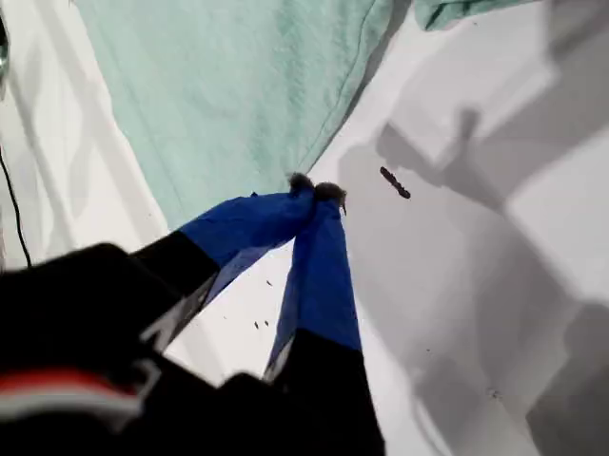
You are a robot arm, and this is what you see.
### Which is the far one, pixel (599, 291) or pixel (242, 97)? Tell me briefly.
Pixel (242, 97) sits farther back.

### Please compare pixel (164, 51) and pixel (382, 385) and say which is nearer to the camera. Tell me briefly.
Pixel (382, 385) is nearer the lens.

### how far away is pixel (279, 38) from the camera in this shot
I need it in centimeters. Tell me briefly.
About 21.0 cm.

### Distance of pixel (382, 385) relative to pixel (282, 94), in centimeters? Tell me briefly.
Straight line: 13.5 cm.

